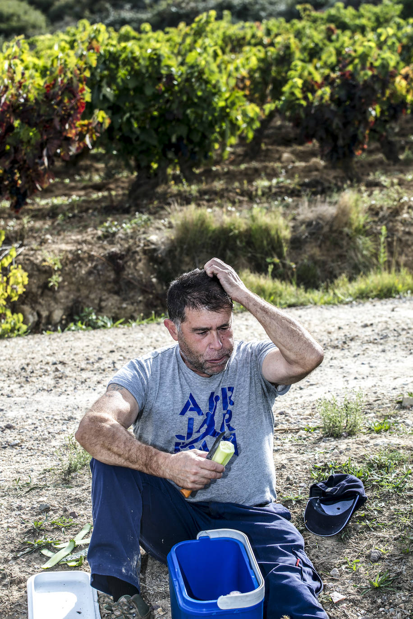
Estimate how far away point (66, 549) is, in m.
2.844
